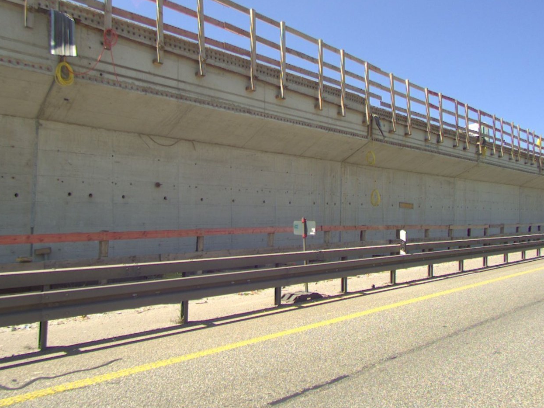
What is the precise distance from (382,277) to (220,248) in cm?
423

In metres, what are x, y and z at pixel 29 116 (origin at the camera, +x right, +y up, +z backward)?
(-4.77, 1.66, -8.16)

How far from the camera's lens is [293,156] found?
13.8m

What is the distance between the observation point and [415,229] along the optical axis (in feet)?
63.6

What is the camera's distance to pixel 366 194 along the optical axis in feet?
54.8

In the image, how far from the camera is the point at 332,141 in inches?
553

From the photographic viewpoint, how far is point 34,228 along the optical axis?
8.17 meters

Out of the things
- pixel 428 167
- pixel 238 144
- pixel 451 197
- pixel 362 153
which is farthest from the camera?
pixel 451 197

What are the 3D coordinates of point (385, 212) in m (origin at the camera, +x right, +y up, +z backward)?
(4.40, -0.35, -17.61)

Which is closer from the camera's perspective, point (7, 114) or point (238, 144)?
point (7, 114)

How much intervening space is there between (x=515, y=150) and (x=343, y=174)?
14077 mm

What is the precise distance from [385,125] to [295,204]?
4.52 m

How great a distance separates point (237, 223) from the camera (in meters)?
12.0

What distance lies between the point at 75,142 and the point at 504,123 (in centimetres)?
2192

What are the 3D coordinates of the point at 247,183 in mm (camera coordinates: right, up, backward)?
(-722, 569, -12365)

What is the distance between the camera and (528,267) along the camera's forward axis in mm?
14192

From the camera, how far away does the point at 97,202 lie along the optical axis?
915 centimetres

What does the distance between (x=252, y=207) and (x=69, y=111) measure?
5649mm

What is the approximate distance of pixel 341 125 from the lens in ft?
45.1

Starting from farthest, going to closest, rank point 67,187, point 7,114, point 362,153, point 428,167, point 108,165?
point 428,167 → point 362,153 → point 108,165 → point 67,187 → point 7,114

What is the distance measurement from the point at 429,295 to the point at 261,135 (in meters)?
5.92

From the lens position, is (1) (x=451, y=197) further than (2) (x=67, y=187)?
Yes

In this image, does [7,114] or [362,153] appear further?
[362,153]
